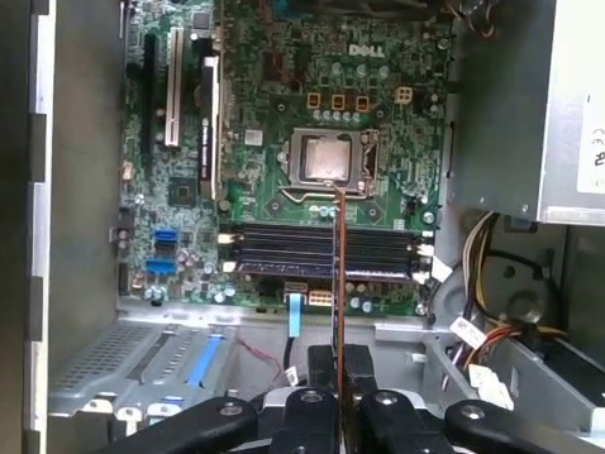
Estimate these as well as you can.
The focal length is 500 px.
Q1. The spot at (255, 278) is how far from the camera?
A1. Approx. 39.0 cm

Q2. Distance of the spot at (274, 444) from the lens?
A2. Approx. 9.3 cm

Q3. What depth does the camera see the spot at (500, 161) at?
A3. Approx. 29.3 cm

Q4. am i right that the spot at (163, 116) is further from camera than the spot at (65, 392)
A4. Yes

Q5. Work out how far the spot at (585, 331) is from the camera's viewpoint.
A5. Approx. 35.6 cm

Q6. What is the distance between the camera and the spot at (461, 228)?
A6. Approx. 39.7 cm

